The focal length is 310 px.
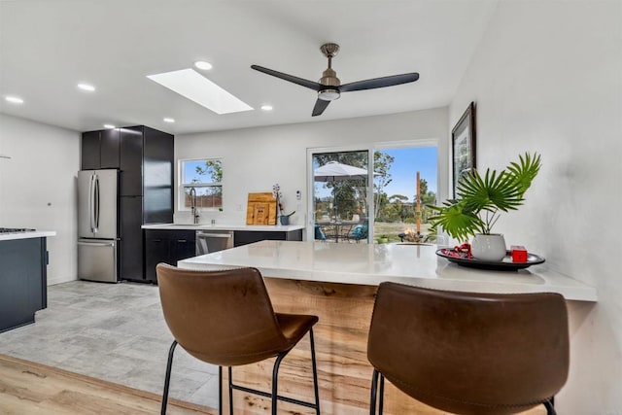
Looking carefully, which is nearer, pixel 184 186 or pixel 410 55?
pixel 410 55

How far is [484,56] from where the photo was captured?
2.30 metres

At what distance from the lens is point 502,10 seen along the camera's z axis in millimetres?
1868

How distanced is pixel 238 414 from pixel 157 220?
4.12 m

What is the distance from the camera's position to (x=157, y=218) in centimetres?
506

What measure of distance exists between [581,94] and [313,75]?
2332mm

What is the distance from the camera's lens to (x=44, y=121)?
14.7 ft

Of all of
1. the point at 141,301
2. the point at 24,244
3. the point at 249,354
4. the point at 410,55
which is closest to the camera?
the point at 249,354

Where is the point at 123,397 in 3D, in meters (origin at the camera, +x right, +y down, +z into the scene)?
(-1.14, 1.16, 1.89)

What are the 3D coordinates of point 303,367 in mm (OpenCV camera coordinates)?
(-36, 790, 1527)

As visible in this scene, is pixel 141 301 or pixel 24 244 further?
pixel 141 301

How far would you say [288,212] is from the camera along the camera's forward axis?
4777 millimetres

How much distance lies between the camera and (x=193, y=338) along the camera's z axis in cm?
106

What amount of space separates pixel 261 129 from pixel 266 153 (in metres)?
0.38

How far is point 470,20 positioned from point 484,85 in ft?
1.48

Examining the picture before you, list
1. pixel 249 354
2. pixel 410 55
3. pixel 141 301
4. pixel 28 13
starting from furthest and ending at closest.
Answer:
pixel 141 301
pixel 410 55
pixel 28 13
pixel 249 354

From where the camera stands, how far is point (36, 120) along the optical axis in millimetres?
4422

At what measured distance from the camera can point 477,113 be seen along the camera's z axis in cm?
251

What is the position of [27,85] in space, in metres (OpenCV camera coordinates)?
(-2.89, -1.25, 3.17)

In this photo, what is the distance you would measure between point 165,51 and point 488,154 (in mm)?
2625

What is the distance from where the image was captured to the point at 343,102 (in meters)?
3.79

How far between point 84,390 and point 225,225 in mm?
2834

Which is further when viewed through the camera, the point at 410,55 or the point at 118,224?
the point at 118,224
